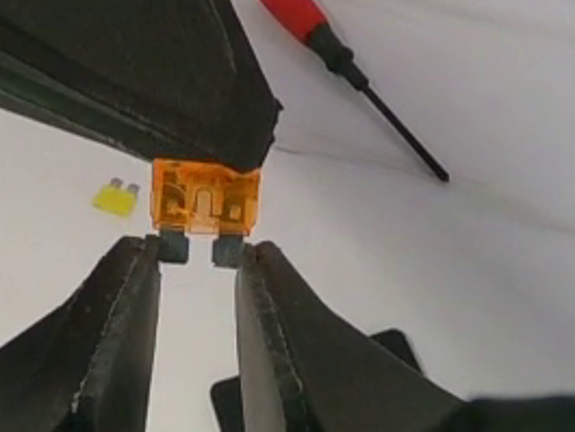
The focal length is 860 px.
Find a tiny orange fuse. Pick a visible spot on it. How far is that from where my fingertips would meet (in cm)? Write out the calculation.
Where the fingertips would meet: at (179, 258), depth ≈ 14.9 cm
Tiny orange fuse: at (202, 198), depth ≈ 14.4 cm
Forward = object depth − fingertip depth = 14.4 − 14.9 = -0.5 cm
Right of the fingertips ≈ 0.4 cm
Down from the fingertips ≈ -1.1 cm
Total distance = √(forward² + right² + down²) = √((-0.5)² + 0.4² + (-1.1)²) = 1.3 cm
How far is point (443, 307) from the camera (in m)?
0.367
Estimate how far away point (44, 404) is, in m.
0.076
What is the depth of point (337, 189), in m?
0.409
